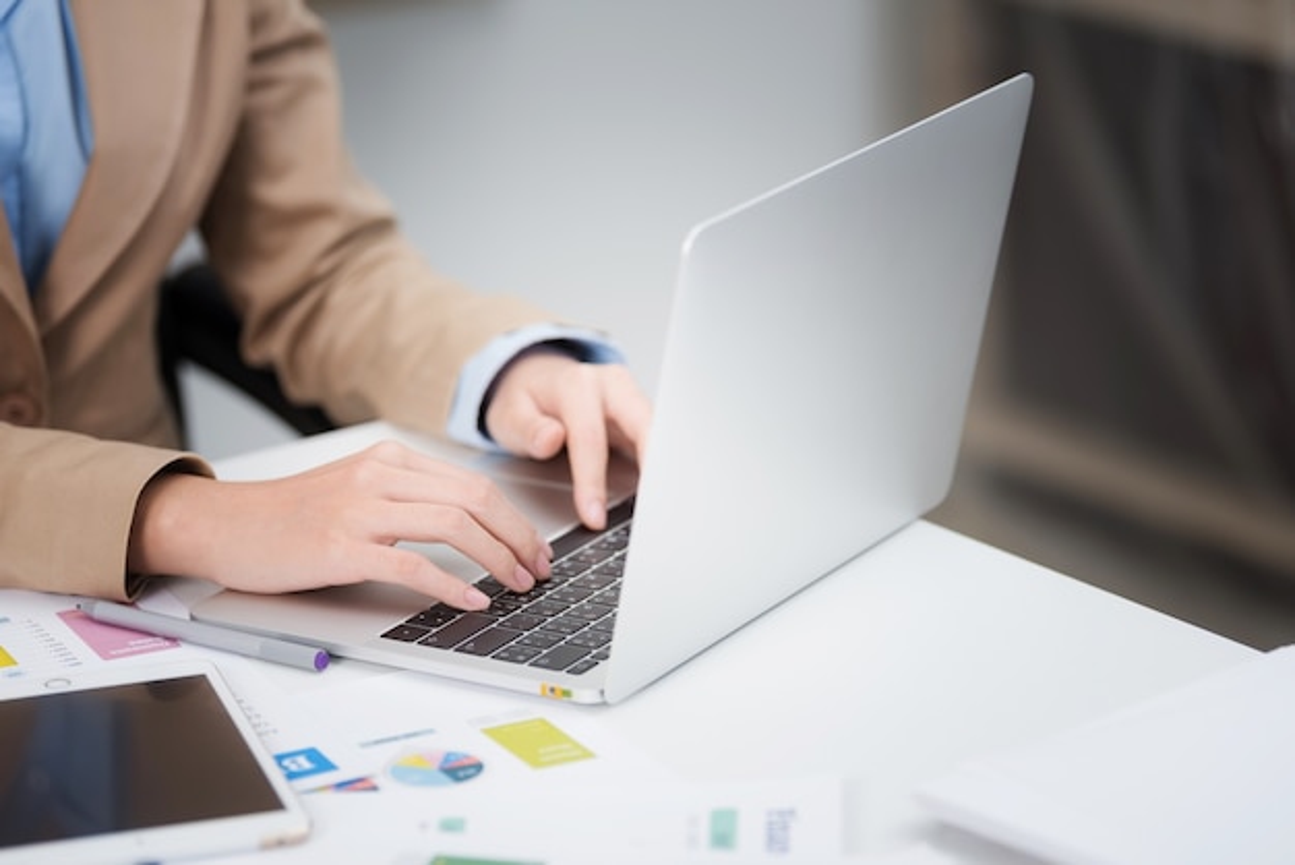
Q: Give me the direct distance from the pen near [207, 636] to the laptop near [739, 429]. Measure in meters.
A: The distance separating the pen near [207, 636] and the laptop near [739, 429] is roughly 0.26m.
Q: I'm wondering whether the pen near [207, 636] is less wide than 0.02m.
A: Yep.
